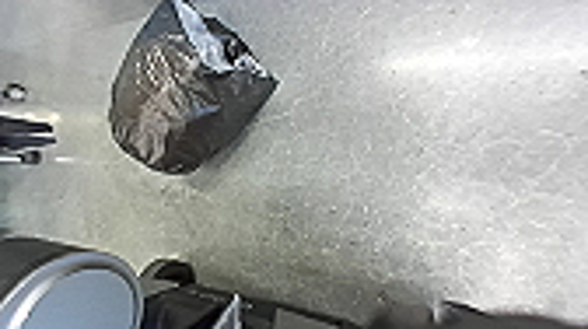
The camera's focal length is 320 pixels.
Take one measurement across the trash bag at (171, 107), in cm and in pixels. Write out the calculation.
Actual size ≈ 34.7 cm
Edges: (136, 155), (230, 29)
Apparent size = sqrt((230 - 136)^2 + (155 - 29)^2) = 157 px
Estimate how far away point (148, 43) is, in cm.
54.3
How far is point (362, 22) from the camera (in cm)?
58.4
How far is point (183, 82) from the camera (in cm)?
53.3
